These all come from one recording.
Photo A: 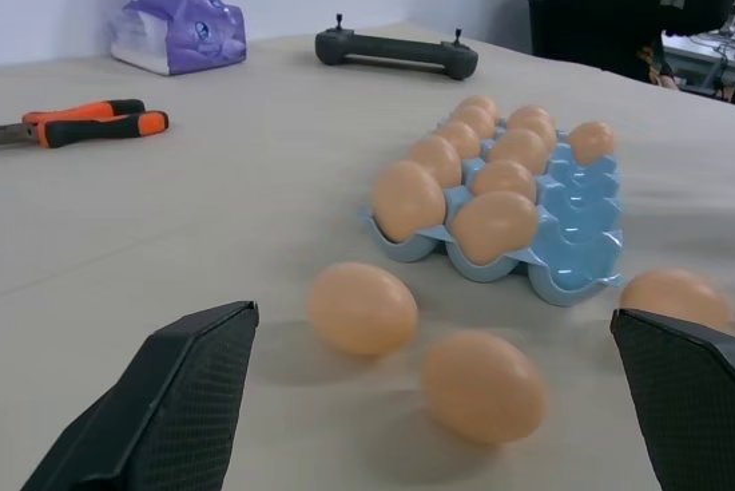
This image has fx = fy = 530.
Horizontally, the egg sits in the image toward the right.
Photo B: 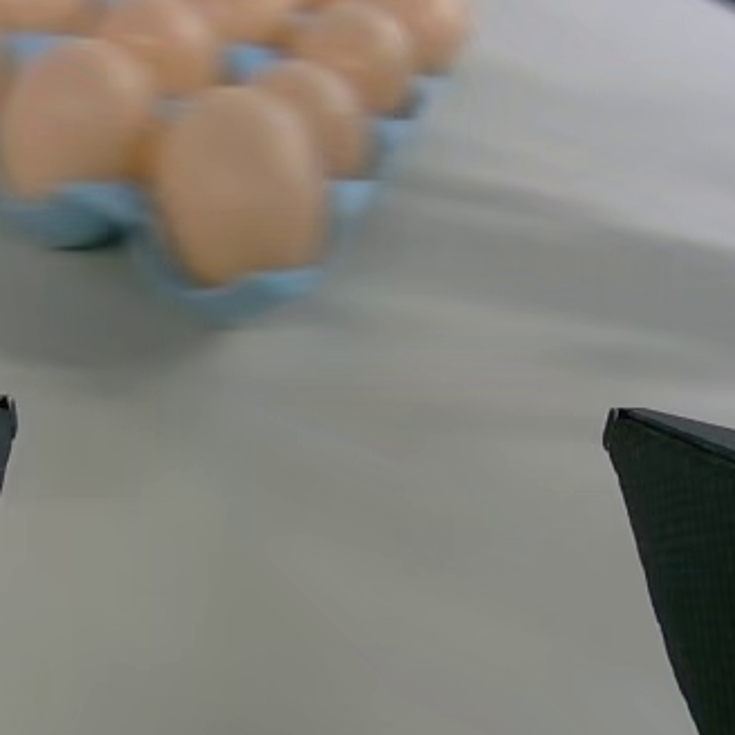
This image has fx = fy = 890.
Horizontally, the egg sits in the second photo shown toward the left.
